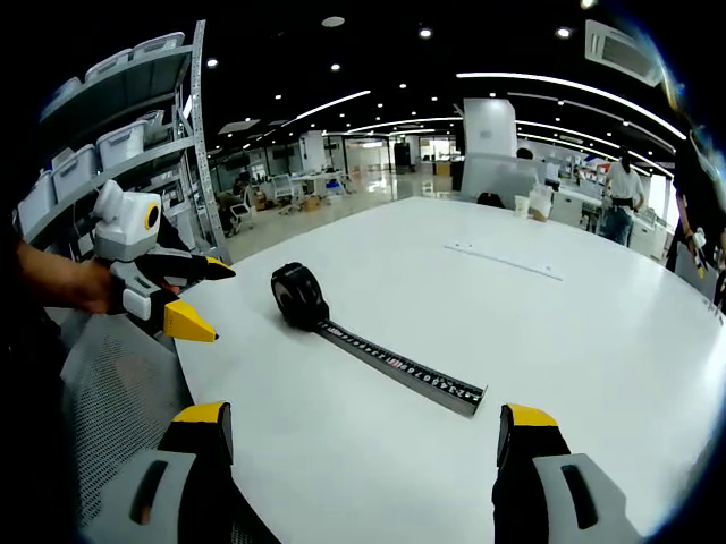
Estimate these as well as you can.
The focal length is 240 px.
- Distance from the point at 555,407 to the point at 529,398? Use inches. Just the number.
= 1.4
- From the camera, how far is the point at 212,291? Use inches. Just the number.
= 19.3
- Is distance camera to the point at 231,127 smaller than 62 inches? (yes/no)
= No
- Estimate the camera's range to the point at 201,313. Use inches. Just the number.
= 16.3
